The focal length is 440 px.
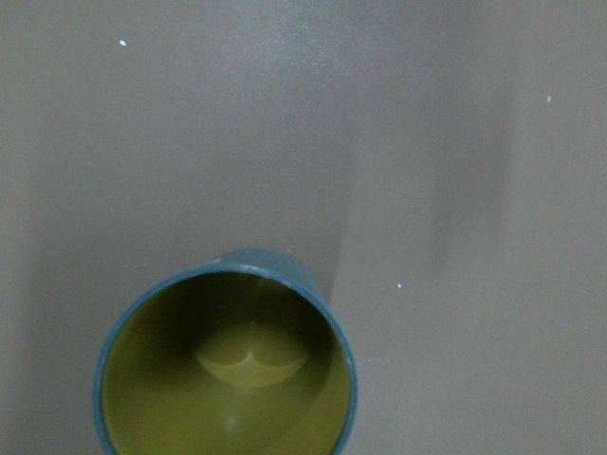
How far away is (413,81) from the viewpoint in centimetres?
23.3

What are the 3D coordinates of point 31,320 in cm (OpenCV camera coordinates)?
(-14.4, 5.0, 23.1)

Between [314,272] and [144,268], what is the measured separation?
0.090 meters

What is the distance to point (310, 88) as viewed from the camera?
23.1cm

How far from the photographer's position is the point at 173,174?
0.757ft

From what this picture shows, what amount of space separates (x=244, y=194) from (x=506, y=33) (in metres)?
0.164

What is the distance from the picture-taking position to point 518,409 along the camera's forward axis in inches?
9.45

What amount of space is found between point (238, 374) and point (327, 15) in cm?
19.5

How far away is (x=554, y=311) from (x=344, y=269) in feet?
0.383

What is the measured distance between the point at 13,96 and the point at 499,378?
0.299m

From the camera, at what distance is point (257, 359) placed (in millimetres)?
232

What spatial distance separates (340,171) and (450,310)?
96 mm

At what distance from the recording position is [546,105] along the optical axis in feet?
0.772

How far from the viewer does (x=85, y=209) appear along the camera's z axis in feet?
0.755

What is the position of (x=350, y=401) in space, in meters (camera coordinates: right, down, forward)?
(0.015, 0.056, 0.140)

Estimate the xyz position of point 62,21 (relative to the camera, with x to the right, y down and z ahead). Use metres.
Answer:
(-0.126, -0.106, 0.227)

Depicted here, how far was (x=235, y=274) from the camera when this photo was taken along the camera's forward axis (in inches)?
9.04

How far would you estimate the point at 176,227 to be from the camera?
0.232 metres
